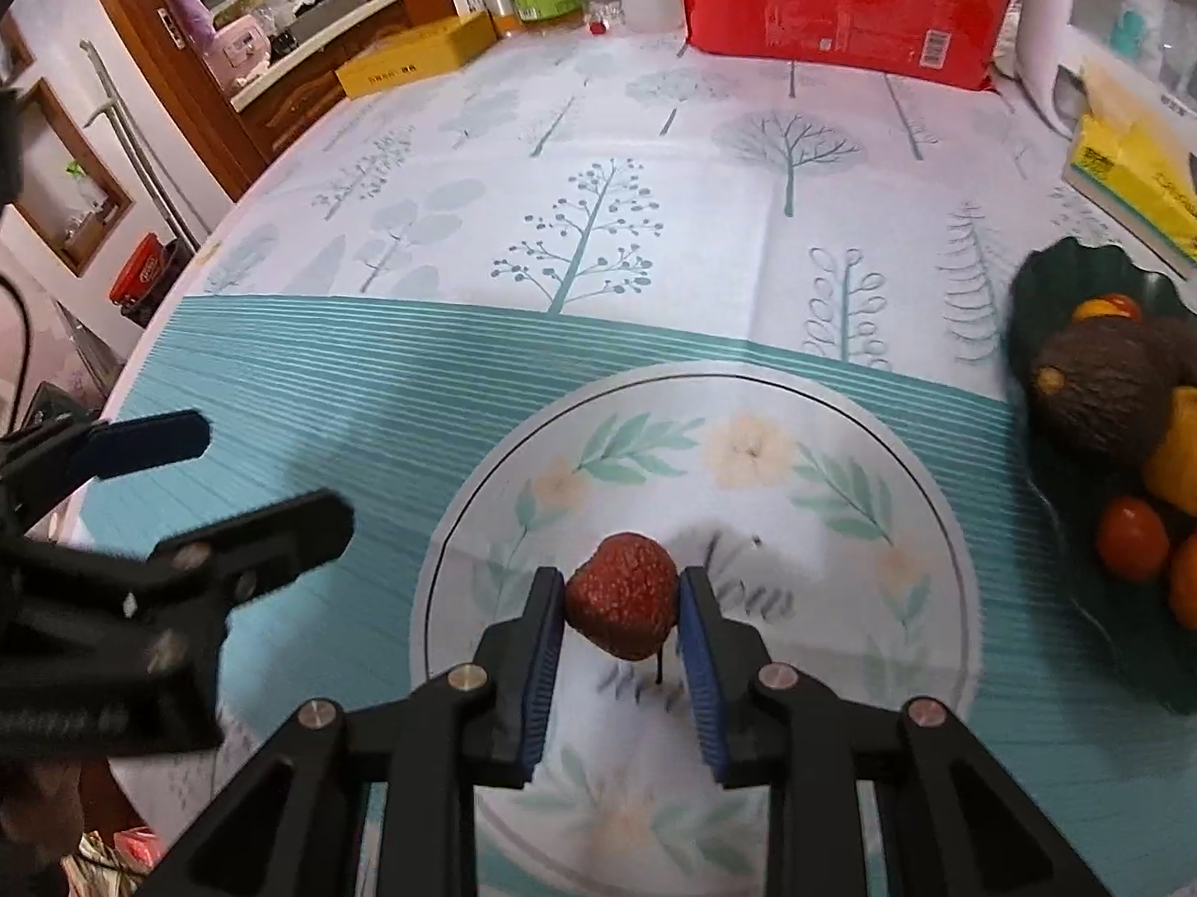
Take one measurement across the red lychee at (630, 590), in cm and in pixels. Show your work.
Real size ≈ 2.9 cm
Edges: (596, 646), (658, 544)
Size in the image = sqrt((658 - 596)^2 + (646 - 544)^2) = 119 px
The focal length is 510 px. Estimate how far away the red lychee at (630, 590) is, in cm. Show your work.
Depth = focal length * real size / size in the image = 510 * 2.9 / 119 = 12.4 cm
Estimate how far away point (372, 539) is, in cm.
18.4
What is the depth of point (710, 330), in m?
0.201
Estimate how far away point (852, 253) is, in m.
0.210
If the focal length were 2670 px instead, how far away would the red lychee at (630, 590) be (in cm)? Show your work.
Depth = focal length * real size / size in the image = 2670 * 2.9 / 119 = 65.1 cm
